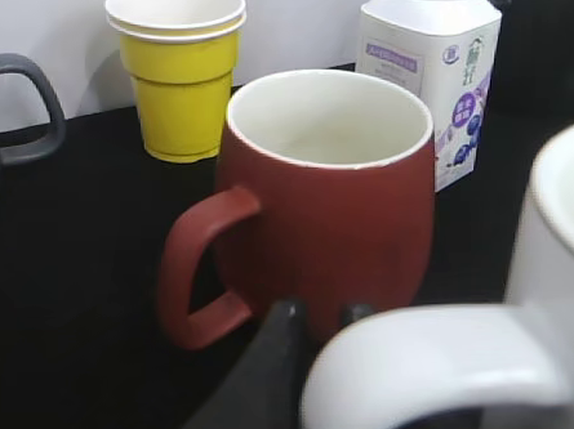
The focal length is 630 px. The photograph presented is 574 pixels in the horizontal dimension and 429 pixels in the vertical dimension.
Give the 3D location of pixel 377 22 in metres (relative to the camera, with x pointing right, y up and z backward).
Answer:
(0.044, 0.093, -0.302)

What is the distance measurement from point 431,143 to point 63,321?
0.155 metres

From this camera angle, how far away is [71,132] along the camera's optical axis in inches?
14.72

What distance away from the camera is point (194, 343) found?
0.737 ft

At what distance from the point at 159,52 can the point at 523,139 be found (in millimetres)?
222

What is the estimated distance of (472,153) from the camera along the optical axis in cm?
34.1

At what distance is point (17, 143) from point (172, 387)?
20.1cm

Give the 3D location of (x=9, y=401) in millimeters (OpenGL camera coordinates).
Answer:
(-93, -62, -221)

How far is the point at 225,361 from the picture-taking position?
0.235 meters

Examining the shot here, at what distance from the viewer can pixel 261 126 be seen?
0.255 m

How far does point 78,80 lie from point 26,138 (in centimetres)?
4.6

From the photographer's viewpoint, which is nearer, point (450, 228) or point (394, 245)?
point (394, 245)

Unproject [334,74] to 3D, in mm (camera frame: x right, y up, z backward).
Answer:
(20, 59, -262)

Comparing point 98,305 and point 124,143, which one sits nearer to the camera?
point 98,305

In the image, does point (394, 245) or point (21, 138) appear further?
point (21, 138)

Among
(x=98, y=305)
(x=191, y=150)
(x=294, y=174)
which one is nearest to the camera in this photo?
(x=294, y=174)

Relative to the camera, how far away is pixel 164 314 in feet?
0.700

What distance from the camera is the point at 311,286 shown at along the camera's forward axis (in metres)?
0.223

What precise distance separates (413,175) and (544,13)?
0.728ft

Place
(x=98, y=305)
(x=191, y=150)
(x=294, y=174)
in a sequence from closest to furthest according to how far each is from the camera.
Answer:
(x=294, y=174)
(x=98, y=305)
(x=191, y=150)

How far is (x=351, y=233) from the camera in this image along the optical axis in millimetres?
214

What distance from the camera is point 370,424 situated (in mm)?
73

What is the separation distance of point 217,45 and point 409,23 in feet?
0.314
